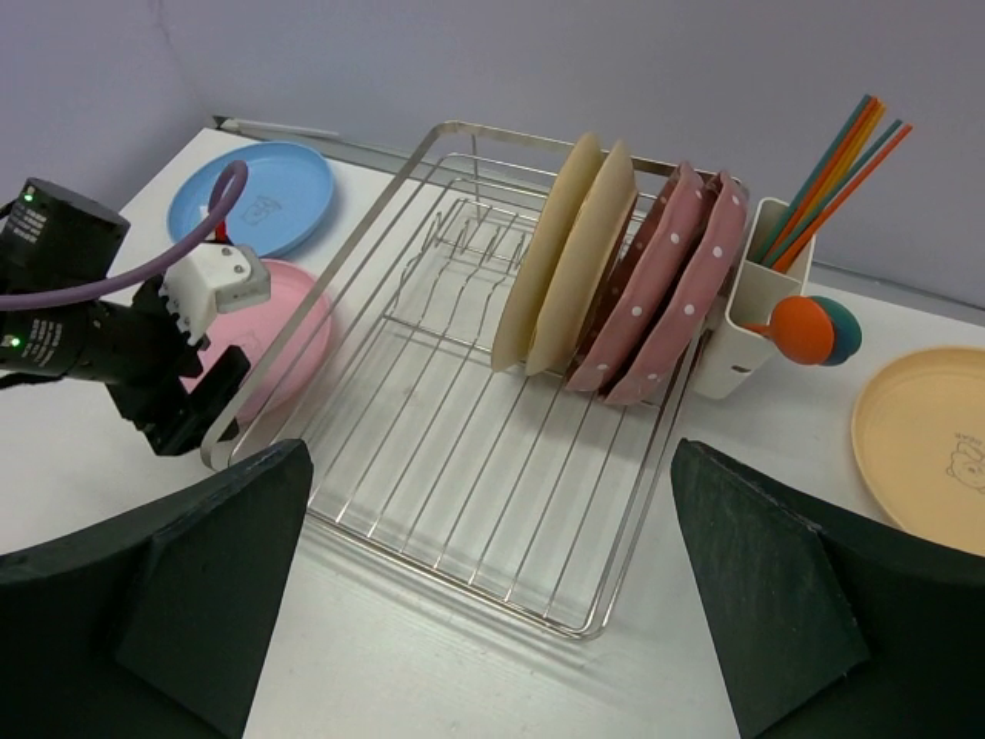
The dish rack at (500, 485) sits 36.3 cm from the gripper's fingertips.
